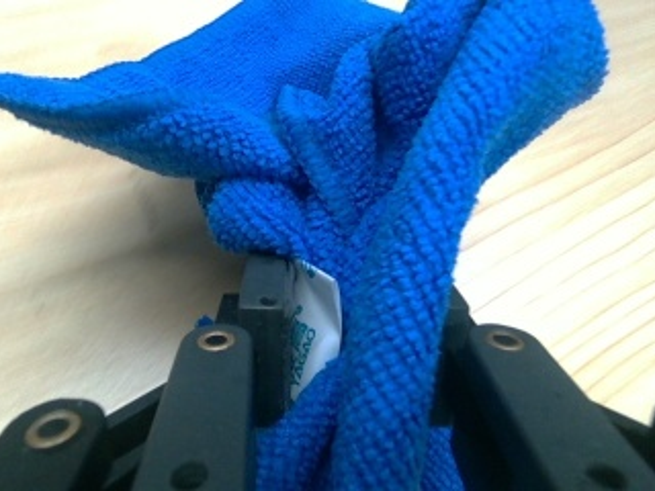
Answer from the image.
**Question:** The surface at column 422, row 25 vs the surface at column 154, row 236: is the first one nearer the camera? (Y/N)
**Answer:** Y.

**Question:** Which sits further from the lens, the surface at column 396, row 240 or the surface at column 381, row 162?
**Answer:** The surface at column 381, row 162.

**Question:** Is the surface at column 584, row 303 in front of the surface at column 496, row 356, as seen from the camera? (Y/N)
**Answer:** N.

**Question:** How far from the camera would you say the surface at column 27, row 285 is?
**Answer:** 13.2 cm.

